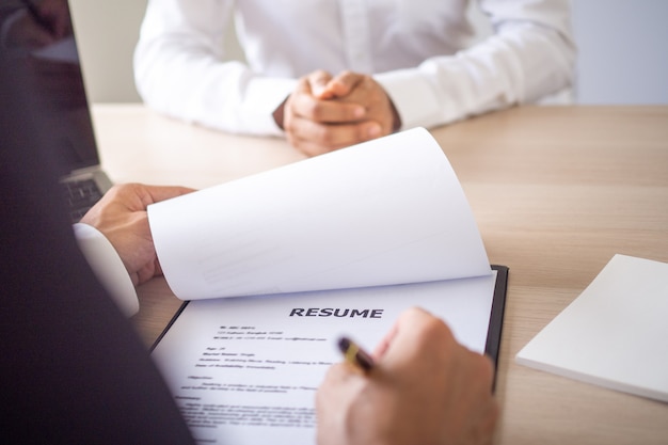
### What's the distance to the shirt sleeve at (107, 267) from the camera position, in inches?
Approx. 26.0 in.

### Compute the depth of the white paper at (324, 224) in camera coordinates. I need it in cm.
Approx. 64.7 cm.

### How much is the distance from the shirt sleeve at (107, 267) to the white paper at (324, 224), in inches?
Approx. 5.9 in.

